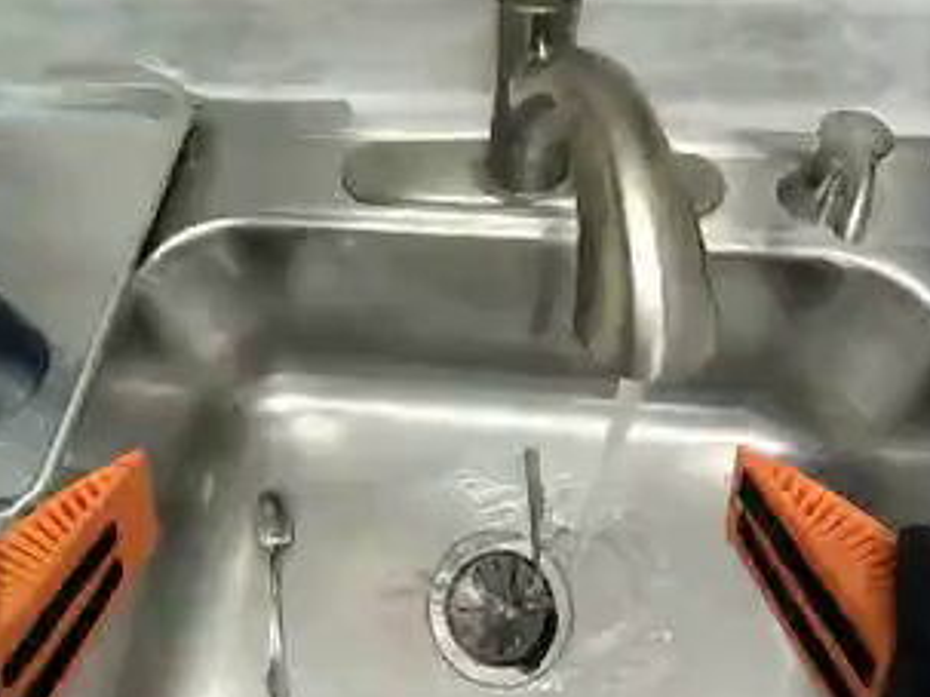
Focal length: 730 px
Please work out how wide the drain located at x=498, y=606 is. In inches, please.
About 4.1 in
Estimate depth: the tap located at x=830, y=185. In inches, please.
About 18.3 in
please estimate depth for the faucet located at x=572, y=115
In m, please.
About 0.284 m
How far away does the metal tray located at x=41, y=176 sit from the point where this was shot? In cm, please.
About 54.8 cm
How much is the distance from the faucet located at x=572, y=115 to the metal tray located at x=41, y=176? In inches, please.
About 17.2 in
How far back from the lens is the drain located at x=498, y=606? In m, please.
About 0.576 m
